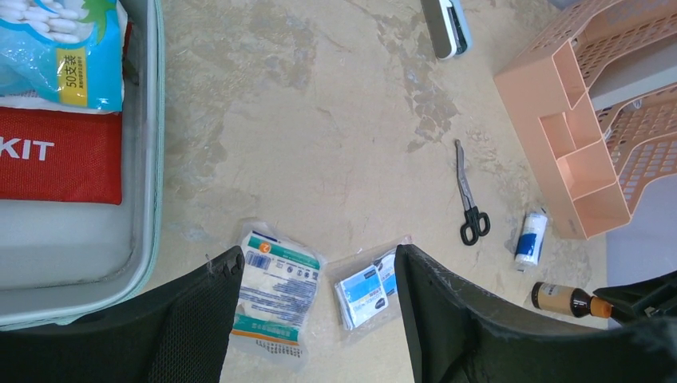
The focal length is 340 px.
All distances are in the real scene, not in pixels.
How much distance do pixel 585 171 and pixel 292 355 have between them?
56.1 centimetres

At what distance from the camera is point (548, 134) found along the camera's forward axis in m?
0.54

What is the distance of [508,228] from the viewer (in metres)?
0.53

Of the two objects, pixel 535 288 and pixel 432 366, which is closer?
pixel 432 366

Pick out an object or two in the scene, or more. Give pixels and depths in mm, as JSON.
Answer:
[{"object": "red pouch", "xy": [56, 155], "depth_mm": 220}, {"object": "swab pack", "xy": [60, 48], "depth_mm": 195}]

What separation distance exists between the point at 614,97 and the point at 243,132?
524 mm

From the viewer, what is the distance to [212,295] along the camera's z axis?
0.11 metres

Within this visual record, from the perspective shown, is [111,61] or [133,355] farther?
[111,61]

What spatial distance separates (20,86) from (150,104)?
0.07m

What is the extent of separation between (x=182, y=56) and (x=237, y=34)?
5.6cm

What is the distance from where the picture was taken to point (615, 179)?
0.55m

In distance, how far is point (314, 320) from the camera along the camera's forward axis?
1.137ft

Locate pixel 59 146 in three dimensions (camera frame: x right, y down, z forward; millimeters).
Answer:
(-185, -32, 221)

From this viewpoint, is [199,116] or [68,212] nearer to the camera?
[68,212]

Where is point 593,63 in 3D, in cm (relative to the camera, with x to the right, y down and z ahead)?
(42.6, -22.4, 57.9)

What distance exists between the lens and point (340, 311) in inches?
14.24

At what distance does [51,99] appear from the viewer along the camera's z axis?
19.7 centimetres

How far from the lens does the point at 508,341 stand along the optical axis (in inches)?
2.46
